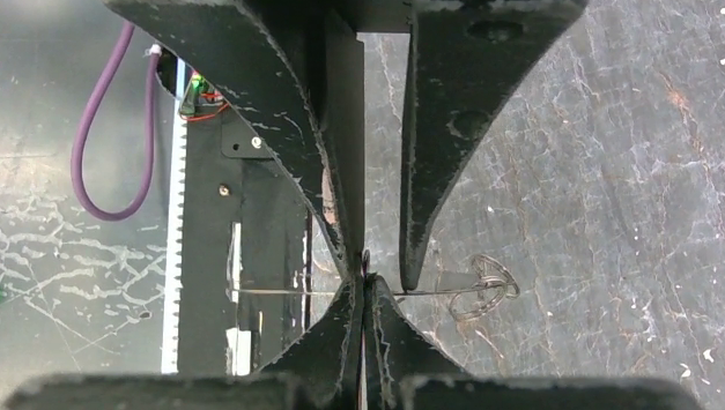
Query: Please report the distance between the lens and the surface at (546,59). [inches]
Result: 18.3 inches
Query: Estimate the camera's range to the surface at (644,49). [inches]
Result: 18.2 inches
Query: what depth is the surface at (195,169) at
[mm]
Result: 459 millimeters
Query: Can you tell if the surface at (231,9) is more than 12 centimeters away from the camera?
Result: No
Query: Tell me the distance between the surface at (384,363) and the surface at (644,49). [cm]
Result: 48.8 centimeters
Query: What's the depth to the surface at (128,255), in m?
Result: 0.453 meters
